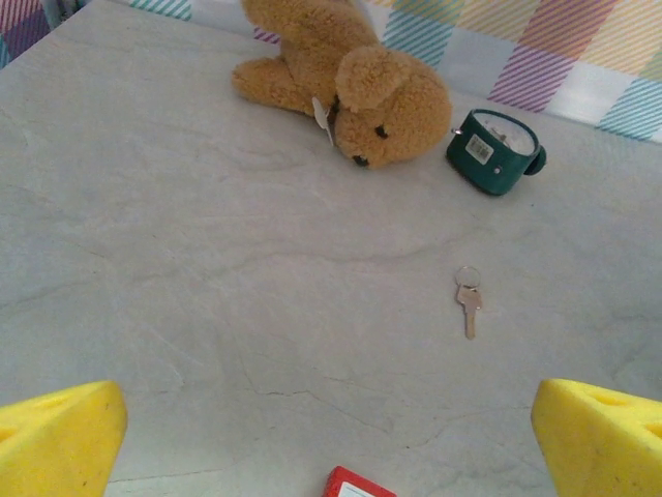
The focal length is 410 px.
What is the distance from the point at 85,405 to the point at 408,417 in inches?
9.50

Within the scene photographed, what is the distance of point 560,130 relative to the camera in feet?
1.89

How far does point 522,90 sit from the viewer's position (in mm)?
581

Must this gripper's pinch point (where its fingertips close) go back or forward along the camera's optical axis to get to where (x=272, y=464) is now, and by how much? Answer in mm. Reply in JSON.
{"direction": "forward", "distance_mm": 153}

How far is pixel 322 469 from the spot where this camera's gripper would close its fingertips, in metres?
0.19

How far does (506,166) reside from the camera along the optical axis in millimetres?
417

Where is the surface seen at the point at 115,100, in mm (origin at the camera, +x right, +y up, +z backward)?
(-220, 156, -422)

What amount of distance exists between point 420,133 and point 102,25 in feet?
1.39

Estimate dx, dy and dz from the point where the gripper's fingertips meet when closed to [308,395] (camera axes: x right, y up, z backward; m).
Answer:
(-0.012, -0.063, -0.183)

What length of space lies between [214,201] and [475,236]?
254 millimetres

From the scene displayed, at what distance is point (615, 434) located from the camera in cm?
6.9

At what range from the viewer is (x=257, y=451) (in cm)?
24.8

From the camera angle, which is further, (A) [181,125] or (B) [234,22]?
(B) [234,22]

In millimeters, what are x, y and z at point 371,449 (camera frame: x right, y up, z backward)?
(30, -129, -262)

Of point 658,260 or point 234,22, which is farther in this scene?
point 234,22

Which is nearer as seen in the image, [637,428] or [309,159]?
[637,428]

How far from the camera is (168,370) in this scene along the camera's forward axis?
26.7 centimetres

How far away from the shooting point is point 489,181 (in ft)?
1.42

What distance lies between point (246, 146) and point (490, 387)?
1.039 ft

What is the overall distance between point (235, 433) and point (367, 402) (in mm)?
91

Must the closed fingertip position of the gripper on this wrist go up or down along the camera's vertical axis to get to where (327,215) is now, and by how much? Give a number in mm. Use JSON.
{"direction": "up", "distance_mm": 67}

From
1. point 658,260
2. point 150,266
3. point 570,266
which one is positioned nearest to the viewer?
point 150,266

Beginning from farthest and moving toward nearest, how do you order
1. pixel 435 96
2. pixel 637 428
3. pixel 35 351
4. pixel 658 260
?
pixel 658 260 → pixel 435 96 → pixel 35 351 → pixel 637 428

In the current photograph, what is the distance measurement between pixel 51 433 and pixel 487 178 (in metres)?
0.44

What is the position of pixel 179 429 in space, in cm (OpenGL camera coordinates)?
(-8.9, -11.0, -24.7)

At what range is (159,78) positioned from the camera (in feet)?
1.52

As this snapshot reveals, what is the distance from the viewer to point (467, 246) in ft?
1.29
